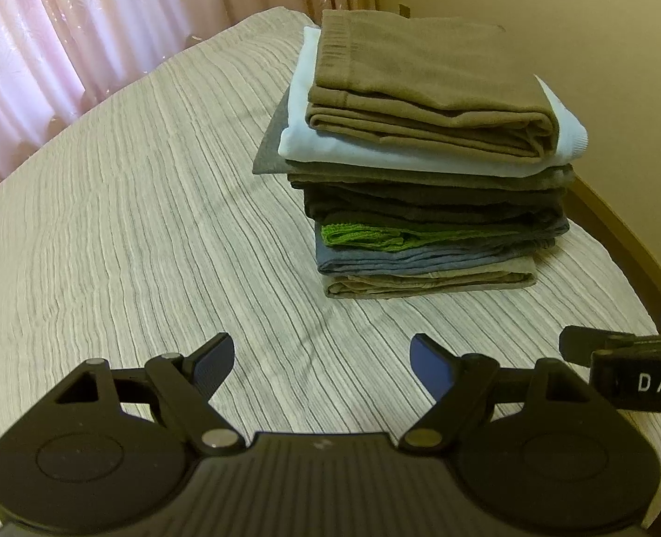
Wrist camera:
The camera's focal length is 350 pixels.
The segment joining the folded brown garment near column 421, row 79 and the striped bedspread near column 119, row 218 has a length of 59.2 cm.
The striped bedspread near column 119, row 218 sits 57.3 cm from the camera.
Taking depth into account, the point at column 36, row 171 and the point at column 285, row 399 are 101.0 cm apart.
The Euclidean distance from the point at column 452, row 164 to the point at column 575, row 381 measures 20.4 cm.
